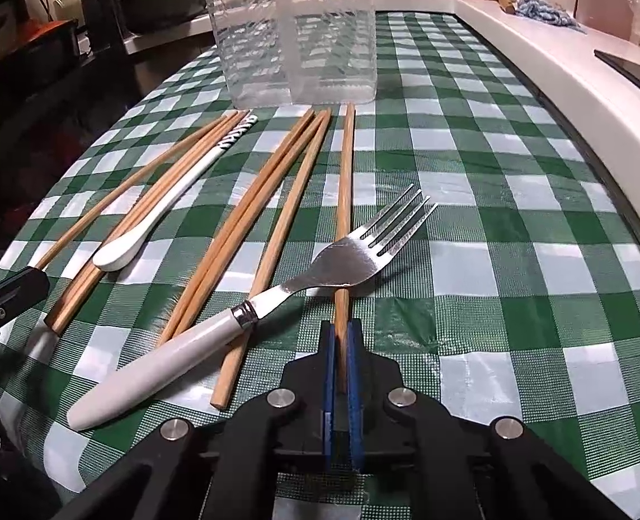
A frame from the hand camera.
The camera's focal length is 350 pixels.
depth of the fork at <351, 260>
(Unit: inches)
6.0 in from the camera.
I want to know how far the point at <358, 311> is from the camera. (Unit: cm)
14.6 cm from the camera.
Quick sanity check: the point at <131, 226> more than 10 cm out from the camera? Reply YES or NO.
YES
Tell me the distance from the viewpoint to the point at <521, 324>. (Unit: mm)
The point at <521, 324> sits about 128 mm away.
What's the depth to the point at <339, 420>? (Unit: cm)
It's about 11.4 cm away.
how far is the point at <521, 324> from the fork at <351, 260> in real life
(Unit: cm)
They're about 8.1 cm apart.
